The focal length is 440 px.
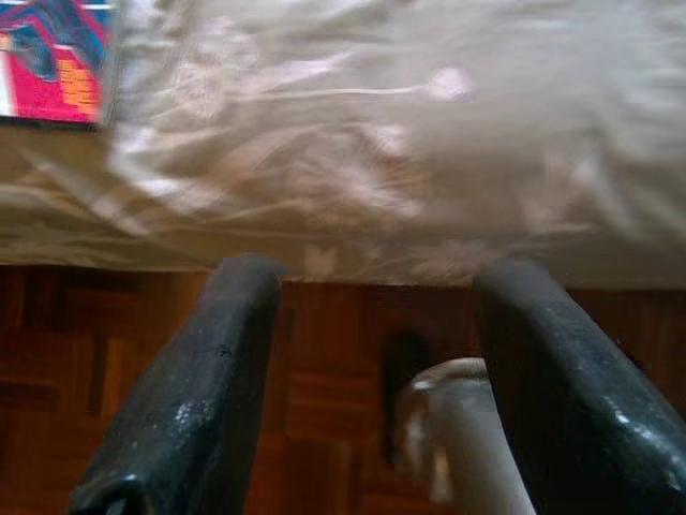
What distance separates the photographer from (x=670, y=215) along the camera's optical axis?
262 mm

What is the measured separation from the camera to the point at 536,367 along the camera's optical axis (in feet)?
0.238

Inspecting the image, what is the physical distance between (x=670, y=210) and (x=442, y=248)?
144 mm

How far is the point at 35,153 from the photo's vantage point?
304 mm

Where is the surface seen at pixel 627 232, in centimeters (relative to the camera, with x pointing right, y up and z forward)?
(18.5, 1.7, 27.4)

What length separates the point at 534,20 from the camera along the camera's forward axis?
10.04 inches

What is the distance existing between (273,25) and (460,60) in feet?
0.398

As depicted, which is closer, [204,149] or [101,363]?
[204,149]

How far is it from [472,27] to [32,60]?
0.291 m

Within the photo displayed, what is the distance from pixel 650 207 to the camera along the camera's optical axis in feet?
0.860

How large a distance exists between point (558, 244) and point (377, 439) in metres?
0.519

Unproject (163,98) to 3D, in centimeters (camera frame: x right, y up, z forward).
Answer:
(-12.1, 10.8, 29.1)

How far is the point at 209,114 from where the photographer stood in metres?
0.285

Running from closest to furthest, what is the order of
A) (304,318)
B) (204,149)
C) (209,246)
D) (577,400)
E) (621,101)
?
(577,400)
(621,101)
(204,149)
(209,246)
(304,318)

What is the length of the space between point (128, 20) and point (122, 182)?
0.359ft

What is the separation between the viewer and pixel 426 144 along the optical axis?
0.268 m

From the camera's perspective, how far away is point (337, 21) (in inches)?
10.70

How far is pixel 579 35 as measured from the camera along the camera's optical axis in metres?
0.251

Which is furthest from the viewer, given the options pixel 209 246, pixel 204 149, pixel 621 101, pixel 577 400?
pixel 209 246

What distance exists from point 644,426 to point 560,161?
0.238 m

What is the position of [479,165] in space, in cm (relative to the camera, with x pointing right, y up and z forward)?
(8.6, 5.7, 26.7)

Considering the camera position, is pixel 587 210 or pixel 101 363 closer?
pixel 587 210

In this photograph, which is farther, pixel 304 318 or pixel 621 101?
pixel 304 318
